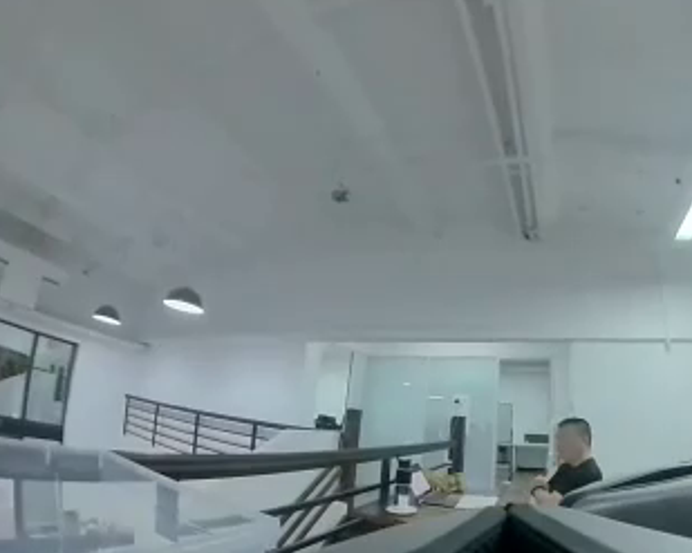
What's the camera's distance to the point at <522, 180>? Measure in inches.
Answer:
109 in
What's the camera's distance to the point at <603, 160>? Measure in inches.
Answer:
91 in
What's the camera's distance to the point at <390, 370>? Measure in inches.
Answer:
234 in
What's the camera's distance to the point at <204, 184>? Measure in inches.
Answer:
172 in
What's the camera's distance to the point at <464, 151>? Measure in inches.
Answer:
116 in
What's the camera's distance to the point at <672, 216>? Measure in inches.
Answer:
94 in
